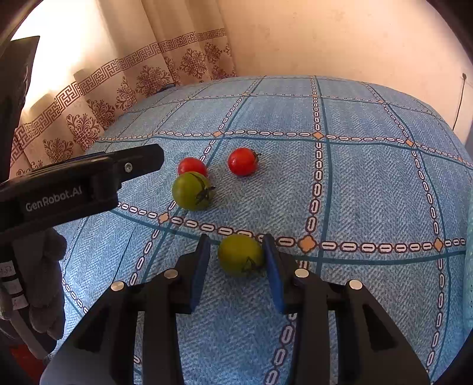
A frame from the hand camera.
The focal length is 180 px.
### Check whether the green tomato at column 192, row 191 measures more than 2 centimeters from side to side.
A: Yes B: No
A

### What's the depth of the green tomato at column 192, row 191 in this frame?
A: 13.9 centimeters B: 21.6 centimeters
A

